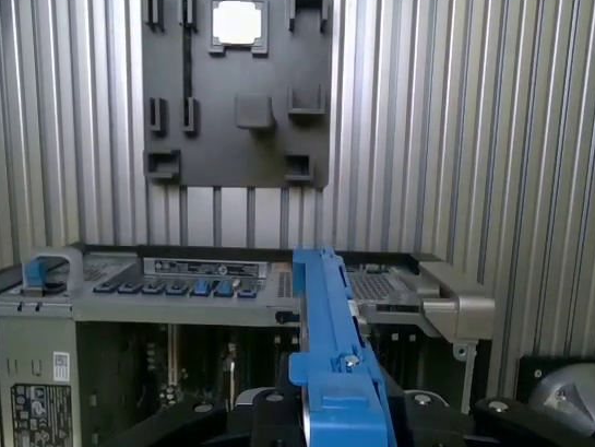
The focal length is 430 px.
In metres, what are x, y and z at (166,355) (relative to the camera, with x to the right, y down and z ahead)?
(-0.154, 0.155, 0.501)

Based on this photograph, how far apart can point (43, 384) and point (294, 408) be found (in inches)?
13.10

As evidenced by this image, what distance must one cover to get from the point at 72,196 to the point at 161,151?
0.120 m

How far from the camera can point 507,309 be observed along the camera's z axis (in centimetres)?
53.0

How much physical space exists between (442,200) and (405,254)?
7.8 cm

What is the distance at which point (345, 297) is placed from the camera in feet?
0.600

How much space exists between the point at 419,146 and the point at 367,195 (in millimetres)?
82

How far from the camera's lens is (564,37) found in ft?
1.627

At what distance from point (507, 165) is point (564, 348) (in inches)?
9.68

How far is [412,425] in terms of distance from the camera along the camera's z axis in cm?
9.8

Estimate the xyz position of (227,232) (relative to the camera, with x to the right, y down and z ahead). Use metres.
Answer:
(-0.081, 0.010, 0.502)

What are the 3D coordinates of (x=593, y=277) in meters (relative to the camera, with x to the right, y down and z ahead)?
(0.362, 0.066, 0.526)

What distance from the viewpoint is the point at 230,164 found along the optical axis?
488mm

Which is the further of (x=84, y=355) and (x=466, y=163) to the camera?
(x=466, y=163)

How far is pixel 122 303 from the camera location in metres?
0.342

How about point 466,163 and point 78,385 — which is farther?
point 466,163

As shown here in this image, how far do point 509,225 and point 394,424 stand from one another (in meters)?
0.469

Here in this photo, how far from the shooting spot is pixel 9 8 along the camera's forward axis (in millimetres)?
469

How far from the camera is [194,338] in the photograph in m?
0.501

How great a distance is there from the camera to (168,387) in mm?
506

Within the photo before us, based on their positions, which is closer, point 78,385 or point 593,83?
point 78,385
